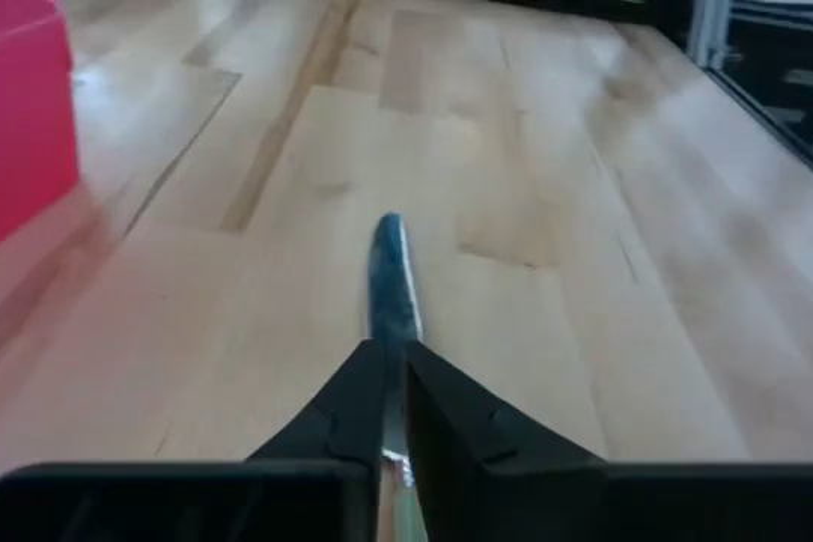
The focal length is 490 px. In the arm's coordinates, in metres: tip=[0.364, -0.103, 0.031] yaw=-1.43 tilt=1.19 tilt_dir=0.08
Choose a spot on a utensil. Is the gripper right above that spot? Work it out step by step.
Utensil: pixel (390, 286)
Where the gripper would land: (362, 452)
Offset right in the image ≈ 0.011 m
Offset up in the image ≈ 0.064 m
Image right, in the arm's axes = (cos(yaw), sin(yaw)) = (cos(-1.43), sin(-1.43)) = (0.140, -0.990)
Image up, in the arm's axes = (-sin(yaw), cos(yaw)) = (0.990, 0.140)
Move = offset right * image right + offset up * image up = 0.011 * (0.140, -0.990) + 0.064 * (0.990, 0.140) = (0.065, -0.002) m
Goal = tip + move = (0.364, -0.103) + (0.065, -0.002) = (0.429, -0.105) m
Length of the move = sqrt(0.065^2 + (-0.002)^2) = 0.065 m
Lined up (within 0.02 m)? 0.065 >= 0.02, so no
